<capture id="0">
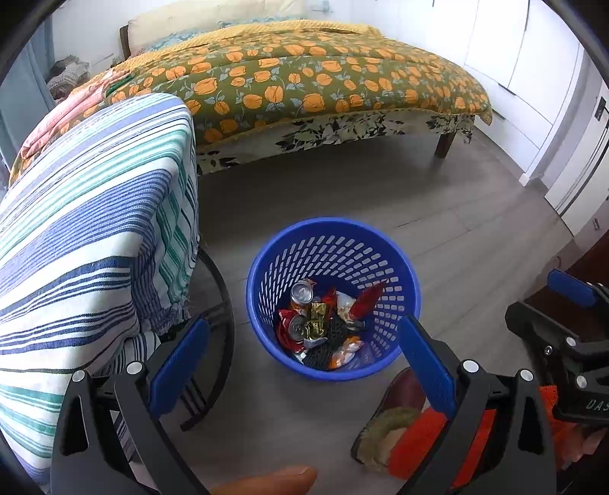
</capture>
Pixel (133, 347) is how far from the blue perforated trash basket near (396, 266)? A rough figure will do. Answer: 38 centimeters.
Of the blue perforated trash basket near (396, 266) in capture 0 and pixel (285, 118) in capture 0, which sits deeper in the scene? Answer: Pixel (285, 118) in capture 0.
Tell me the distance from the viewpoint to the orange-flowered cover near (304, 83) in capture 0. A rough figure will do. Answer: 42 centimeters.
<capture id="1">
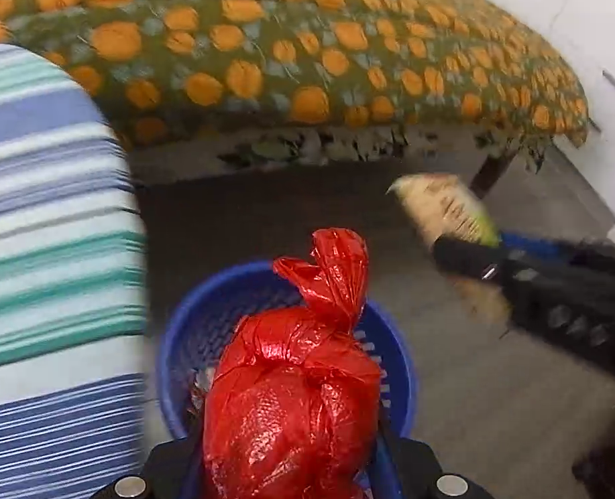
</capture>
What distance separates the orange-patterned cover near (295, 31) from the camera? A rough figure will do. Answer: 46 centimeters.
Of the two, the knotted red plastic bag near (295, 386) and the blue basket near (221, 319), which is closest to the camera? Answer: The knotted red plastic bag.
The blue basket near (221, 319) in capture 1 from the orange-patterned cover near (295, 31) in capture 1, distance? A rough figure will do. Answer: 36 centimeters.
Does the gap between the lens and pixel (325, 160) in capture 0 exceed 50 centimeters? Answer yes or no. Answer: Yes.
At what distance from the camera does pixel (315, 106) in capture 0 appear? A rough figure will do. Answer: 44 centimeters.
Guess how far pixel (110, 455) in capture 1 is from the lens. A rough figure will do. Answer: 11 centimeters.
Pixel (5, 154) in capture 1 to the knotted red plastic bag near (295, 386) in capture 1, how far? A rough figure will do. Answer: 20 centimeters.
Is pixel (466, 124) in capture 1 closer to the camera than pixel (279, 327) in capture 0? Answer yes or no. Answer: No.
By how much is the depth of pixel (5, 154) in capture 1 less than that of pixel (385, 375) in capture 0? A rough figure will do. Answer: 32 centimeters.
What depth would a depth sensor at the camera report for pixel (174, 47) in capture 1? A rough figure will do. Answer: 39 centimeters.
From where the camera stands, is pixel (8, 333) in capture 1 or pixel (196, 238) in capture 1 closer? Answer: Pixel (8, 333) in capture 1.
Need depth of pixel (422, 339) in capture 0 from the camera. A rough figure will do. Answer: 8 centimeters.
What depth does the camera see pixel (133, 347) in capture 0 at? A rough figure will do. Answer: 18 centimeters.
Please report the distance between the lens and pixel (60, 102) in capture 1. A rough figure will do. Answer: 21 centimeters.
